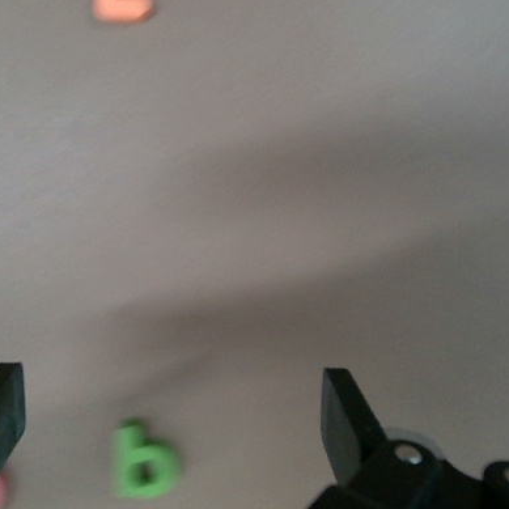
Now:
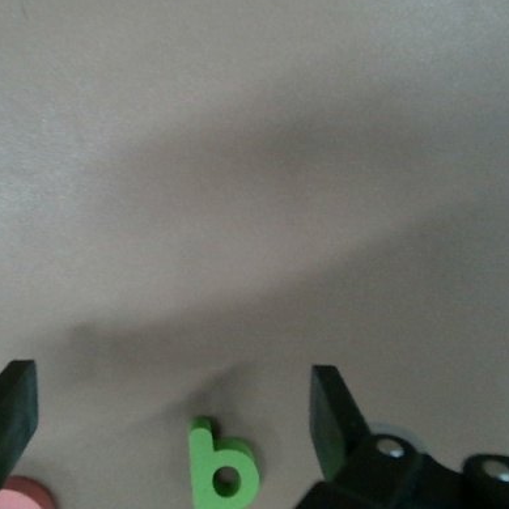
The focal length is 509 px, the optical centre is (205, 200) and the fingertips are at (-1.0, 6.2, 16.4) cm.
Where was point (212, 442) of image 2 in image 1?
[139, 439]
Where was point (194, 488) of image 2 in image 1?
[114, 479]
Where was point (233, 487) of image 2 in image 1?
[151, 480]
